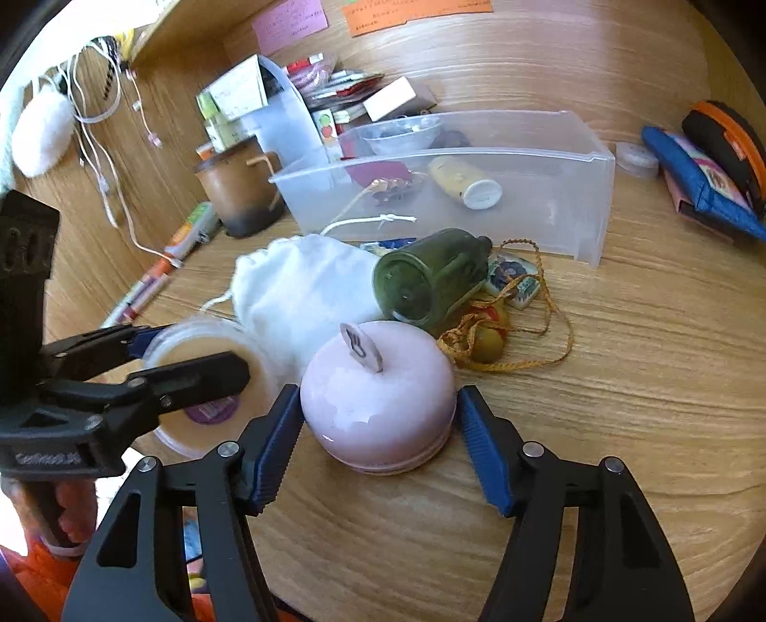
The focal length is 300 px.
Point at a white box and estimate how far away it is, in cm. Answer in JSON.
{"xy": [405, 95], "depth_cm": 28.6}
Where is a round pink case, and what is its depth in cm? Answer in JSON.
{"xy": [378, 394], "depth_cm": 9.1}
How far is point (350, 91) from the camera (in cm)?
28.2
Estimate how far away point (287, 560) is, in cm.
9.1
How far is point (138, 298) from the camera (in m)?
0.316
